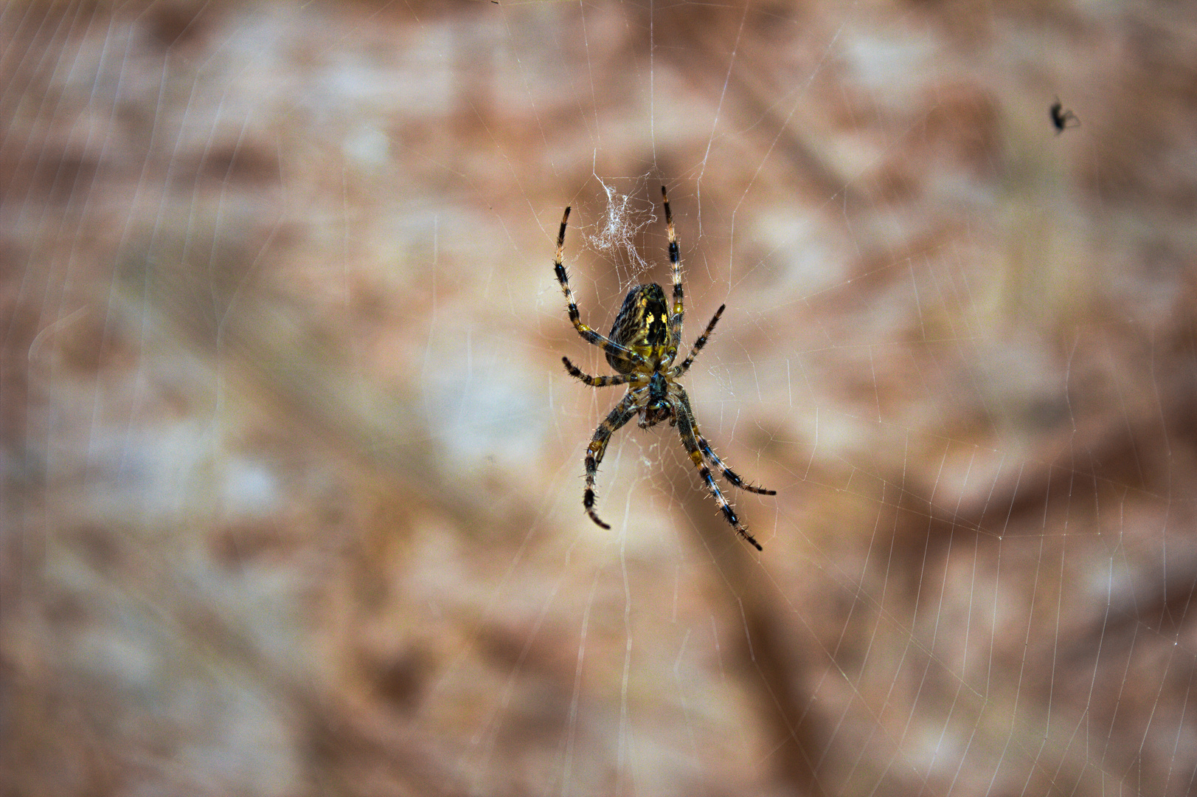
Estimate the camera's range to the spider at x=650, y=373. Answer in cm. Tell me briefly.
The range from the camera to the spider at x=650, y=373 is 7 cm.
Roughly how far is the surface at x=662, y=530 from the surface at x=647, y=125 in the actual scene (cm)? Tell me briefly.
distance from the surface at x=662, y=530 to the surface at x=647, y=125 is roughly 4 cm
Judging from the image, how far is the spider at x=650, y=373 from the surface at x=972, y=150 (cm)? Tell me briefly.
The distance separating the spider at x=650, y=373 and the surface at x=972, y=150 is roughly 3 cm.
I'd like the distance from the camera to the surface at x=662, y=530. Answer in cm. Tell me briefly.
Along the camera's viewing axis, the surface at x=662, y=530 is 6 cm out.
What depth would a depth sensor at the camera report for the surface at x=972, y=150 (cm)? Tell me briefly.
From where the picture was taken, the surface at x=972, y=150 is about 6 cm away.
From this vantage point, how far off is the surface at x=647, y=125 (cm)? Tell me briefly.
In camera coordinates, the surface at x=647, y=125 has a depth of 6 cm.
